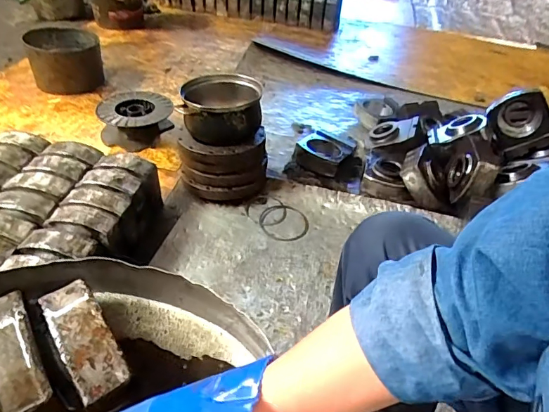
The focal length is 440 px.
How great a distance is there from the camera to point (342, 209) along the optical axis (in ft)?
4.292

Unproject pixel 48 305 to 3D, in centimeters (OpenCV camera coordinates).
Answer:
(-28.6, 12.6, 55.6)

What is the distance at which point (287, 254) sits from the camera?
1.187 m

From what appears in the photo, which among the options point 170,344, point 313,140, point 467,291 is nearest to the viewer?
point 467,291

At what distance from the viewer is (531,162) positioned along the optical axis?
4.375 feet

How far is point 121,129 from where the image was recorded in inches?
59.03

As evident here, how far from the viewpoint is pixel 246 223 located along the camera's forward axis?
1257mm

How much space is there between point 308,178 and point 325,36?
142.6 centimetres

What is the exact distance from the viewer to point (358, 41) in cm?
252.1

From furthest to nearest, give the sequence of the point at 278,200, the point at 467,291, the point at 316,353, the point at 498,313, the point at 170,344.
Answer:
1. the point at 278,200
2. the point at 170,344
3. the point at 316,353
4. the point at 467,291
5. the point at 498,313

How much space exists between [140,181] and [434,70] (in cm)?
172.5

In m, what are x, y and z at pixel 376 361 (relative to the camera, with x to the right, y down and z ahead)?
(0.076, 0.117, 0.330)

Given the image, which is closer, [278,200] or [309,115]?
[278,200]

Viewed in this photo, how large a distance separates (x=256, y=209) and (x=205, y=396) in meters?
0.928

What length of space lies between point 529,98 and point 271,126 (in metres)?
0.876

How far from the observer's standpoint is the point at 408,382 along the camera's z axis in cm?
32.6

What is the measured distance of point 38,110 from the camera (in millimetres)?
1771

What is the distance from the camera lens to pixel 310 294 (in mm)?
1094

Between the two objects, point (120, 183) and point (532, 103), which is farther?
point (532, 103)

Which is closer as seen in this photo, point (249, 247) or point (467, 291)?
point (467, 291)

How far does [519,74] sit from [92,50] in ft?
6.783

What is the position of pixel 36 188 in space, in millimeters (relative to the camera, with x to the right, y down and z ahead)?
(-591, -45, 1096)

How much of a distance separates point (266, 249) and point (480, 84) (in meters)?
1.663
